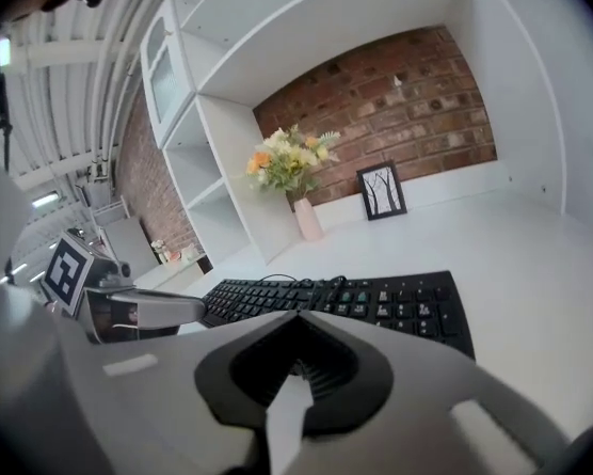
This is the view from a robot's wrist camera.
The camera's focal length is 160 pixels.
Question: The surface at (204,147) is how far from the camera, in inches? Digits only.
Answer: 22.1

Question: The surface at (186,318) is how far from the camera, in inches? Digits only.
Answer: 5.5

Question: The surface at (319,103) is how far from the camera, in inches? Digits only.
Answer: 17.4

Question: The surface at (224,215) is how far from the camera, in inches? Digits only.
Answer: 24.5

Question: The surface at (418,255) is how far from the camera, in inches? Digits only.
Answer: 8.8

